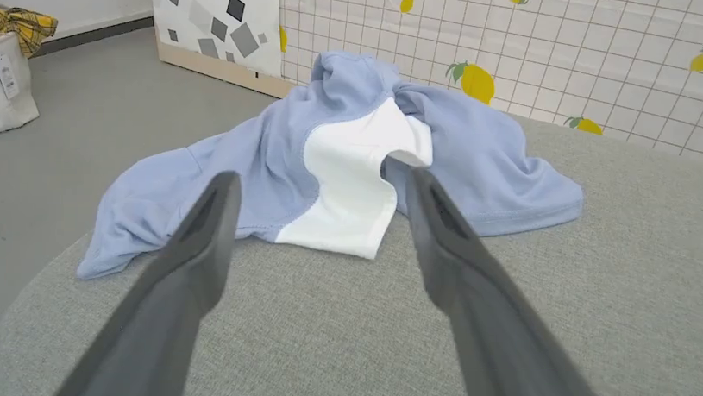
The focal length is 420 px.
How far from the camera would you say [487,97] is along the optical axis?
101.5 centimetres

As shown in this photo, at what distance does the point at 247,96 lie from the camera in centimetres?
132.0

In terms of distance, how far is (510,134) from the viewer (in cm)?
33.5

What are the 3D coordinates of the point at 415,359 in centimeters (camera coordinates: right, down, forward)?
(3.4, 8.8, 24.5)

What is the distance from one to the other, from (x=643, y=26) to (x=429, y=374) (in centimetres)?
88.4

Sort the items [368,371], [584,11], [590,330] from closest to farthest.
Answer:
1. [368,371]
2. [590,330]
3. [584,11]

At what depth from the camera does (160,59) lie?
4.888 feet

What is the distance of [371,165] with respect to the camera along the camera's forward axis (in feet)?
0.94

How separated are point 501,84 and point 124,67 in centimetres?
130.0

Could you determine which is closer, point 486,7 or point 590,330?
point 590,330

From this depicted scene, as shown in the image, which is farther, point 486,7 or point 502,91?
point 502,91

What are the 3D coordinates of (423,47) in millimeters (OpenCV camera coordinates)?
(178, -374, 1021)

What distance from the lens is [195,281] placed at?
80 mm

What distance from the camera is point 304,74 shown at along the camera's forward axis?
1.20 meters

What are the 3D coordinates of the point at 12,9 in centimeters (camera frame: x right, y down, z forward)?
(-94.9, -52.4, 101.8)

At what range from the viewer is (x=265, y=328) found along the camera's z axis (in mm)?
254

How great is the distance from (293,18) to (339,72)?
0.89 metres

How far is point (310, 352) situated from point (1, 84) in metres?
1.24

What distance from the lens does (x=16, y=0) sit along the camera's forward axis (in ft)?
4.27

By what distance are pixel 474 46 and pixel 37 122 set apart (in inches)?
47.92

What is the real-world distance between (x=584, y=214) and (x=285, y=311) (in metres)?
0.24

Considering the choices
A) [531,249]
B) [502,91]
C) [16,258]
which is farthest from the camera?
[502,91]

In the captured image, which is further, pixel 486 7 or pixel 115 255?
pixel 486 7
